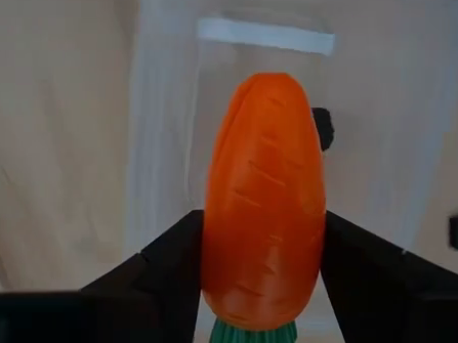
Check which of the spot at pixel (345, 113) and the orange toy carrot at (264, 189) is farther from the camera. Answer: spot at pixel (345, 113)
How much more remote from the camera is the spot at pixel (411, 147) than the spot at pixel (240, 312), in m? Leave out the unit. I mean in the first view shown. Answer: 0.133
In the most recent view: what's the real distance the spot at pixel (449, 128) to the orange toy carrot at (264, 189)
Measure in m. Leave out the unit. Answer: 0.202
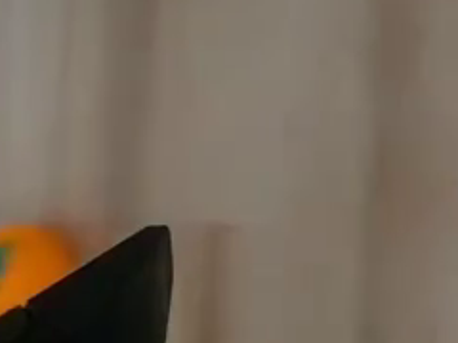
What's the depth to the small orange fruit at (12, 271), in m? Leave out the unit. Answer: 0.299
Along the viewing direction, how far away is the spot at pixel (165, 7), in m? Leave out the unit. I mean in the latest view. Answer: 0.306
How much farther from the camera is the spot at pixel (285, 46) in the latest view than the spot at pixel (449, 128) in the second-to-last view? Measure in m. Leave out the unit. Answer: 0.065
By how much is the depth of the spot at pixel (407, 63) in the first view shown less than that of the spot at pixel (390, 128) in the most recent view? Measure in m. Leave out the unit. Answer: 0.066
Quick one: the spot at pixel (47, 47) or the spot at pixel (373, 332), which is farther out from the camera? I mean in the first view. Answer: spot at pixel (47, 47)
